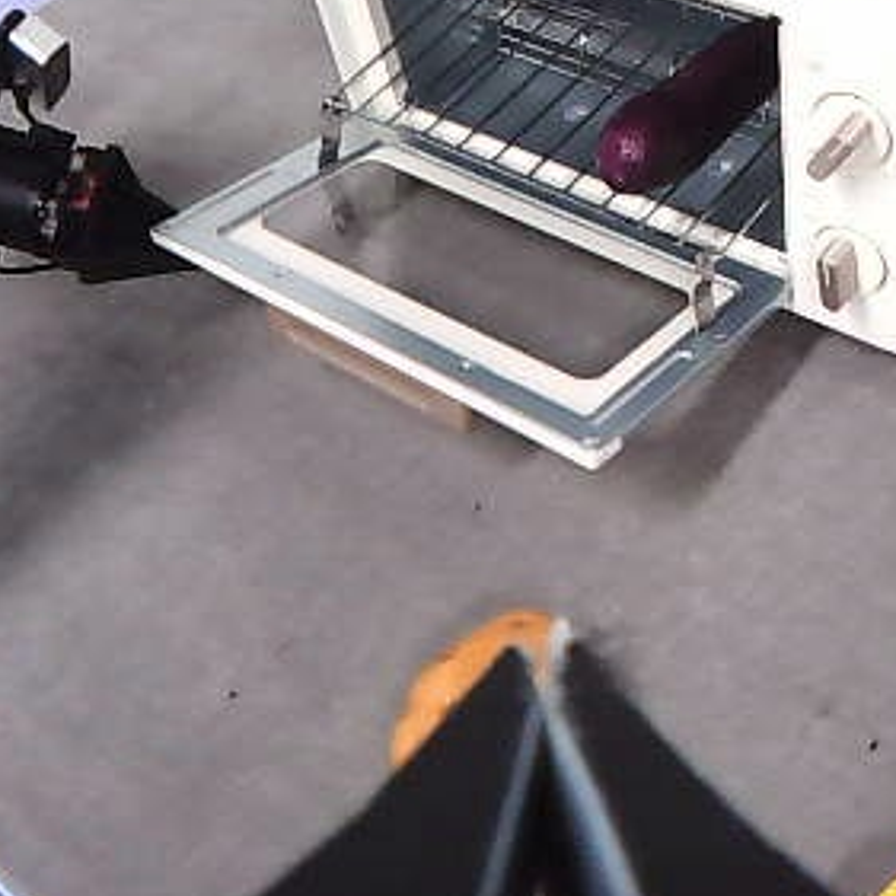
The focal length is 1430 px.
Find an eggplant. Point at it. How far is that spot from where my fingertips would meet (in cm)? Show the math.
Where the fingertips would meet: pixel (547, 680), depth: about 13.4 cm
Eggplant: pixel (683, 119), depth: about 65.1 cm
Ahead = object depth - fingertip depth = 65.1 - 13.4 = 51.7 cm
Right of the fingertips: about 6.1 cm
Down from the fingertips: about -15.4 cm
Straight-line distance = sqrt(ahead^2 + right^2 + down^2) = sqrt(51.7^2 + 6.1^2 + (-15.4)^2) = 54.3 cm
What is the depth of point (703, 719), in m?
0.60
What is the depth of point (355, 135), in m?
0.84
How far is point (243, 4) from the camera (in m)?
0.98
